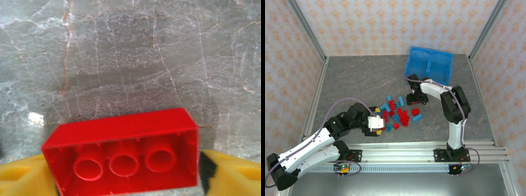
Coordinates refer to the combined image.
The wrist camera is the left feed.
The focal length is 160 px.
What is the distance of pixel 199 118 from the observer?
0.282 ft

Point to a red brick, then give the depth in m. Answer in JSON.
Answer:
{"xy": [122, 134], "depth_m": 0.067}

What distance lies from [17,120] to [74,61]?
1.85 inches

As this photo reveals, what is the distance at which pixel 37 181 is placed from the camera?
6.5cm

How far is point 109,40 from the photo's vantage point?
7.2 cm

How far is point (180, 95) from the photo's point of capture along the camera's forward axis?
8.1 cm

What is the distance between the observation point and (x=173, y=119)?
7.3 centimetres

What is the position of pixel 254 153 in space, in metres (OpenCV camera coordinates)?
(0.073, 0.034, 0.094)

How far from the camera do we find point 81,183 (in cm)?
7.8

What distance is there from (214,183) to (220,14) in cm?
7.8

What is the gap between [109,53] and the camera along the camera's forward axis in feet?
0.243

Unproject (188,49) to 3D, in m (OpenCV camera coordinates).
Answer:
(0.026, -0.022, 0.074)

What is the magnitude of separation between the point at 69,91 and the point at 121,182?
51 mm

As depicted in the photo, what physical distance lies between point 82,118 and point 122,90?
27mm

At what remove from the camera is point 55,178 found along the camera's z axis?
7.3 cm
